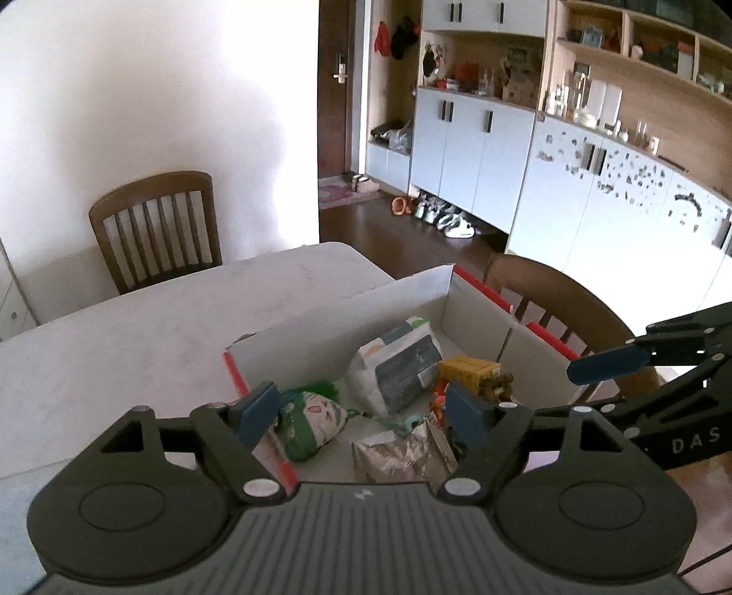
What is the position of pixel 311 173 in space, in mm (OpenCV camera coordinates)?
(-211, -511, 1268)

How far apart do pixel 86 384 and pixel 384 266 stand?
166.5 cm

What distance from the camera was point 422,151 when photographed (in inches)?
88.46

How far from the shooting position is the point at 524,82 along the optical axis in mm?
1594

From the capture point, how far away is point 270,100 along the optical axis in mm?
1010

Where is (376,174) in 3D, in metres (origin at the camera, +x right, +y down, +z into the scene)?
(0.098, -1.091, 2.754)

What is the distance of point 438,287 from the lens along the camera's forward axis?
0.42 meters

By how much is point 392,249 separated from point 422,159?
77.5 centimetres

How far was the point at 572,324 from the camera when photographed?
513 millimetres

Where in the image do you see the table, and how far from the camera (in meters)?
(137, 329), 0.446 meters

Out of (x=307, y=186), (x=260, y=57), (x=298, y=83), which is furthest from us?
(x=307, y=186)

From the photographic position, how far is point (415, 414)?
1.120 feet

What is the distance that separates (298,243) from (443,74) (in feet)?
5.74

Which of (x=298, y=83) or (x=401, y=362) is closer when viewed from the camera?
(x=401, y=362)

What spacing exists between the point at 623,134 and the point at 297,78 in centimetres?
163.9

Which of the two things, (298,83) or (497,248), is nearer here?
(298,83)

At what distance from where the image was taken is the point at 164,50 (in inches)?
27.63

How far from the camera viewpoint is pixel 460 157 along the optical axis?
2.01m
